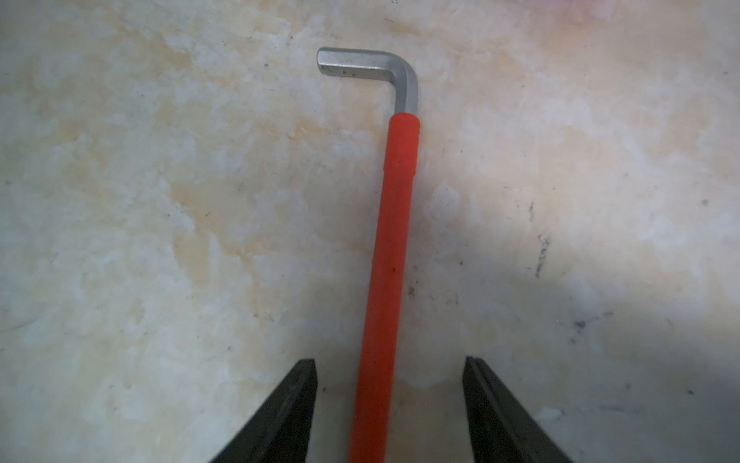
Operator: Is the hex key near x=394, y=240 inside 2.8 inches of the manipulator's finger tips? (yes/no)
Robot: yes
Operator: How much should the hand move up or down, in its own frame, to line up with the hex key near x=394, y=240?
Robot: up by 1.6 inches
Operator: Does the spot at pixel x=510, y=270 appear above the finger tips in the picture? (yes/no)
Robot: yes
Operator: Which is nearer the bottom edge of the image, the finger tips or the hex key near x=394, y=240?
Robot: the finger tips
